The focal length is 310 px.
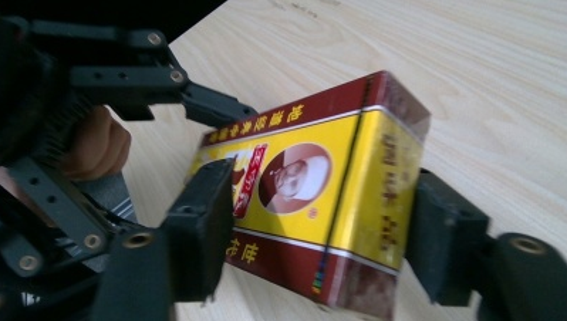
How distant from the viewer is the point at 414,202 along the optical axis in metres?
0.084

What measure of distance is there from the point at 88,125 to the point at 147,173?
0.487ft

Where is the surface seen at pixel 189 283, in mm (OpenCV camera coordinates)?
(-23, 30, 74)

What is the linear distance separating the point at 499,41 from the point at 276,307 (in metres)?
0.251

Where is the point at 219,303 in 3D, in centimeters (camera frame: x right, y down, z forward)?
(-4.3, 9.5, 20.5)

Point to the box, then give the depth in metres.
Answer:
(314, 195), 0.077 metres

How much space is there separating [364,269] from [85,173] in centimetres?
15.7

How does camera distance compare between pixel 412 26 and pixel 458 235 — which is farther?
pixel 412 26

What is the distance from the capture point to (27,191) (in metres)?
0.119

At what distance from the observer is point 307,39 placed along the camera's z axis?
321 millimetres

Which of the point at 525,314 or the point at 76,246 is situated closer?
the point at 525,314

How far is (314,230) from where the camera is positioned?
0.241 feet

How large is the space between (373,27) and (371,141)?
0.856ft

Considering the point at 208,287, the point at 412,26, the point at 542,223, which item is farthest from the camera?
the point at 412,26

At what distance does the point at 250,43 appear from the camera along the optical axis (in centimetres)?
35.5

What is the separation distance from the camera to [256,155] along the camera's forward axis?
0.123 metres

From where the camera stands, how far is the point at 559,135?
0.603 ft

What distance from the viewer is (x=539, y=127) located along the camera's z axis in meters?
0.191
